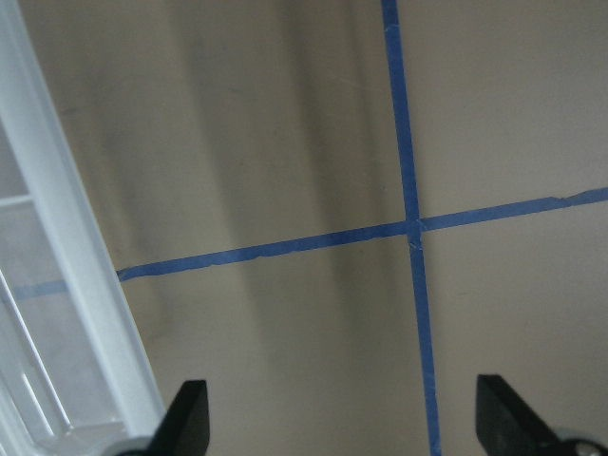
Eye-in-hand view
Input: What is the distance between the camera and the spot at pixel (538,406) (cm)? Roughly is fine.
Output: About 37 cm.
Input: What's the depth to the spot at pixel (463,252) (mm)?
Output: About 331 mm.
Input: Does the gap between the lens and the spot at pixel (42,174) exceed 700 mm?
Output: No.
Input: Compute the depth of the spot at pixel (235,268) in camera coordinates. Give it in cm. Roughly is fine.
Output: About 33 cm.
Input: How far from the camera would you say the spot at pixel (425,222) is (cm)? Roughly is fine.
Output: About 32 cm.
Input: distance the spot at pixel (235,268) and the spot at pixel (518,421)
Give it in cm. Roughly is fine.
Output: About 24 cm.
